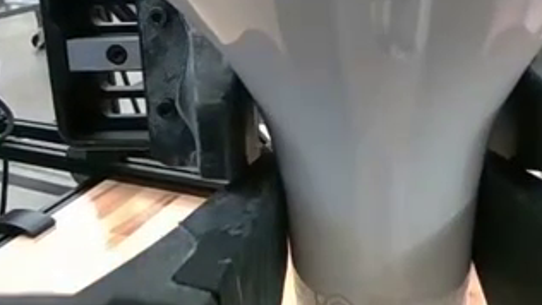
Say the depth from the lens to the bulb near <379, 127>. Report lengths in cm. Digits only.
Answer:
8.4
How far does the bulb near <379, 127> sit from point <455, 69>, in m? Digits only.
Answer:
0.014
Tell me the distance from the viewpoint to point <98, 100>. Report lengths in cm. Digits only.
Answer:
18.6
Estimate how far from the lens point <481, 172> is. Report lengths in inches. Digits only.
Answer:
3.7
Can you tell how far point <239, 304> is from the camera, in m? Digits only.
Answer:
0.071
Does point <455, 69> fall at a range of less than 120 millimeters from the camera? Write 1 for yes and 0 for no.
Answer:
1
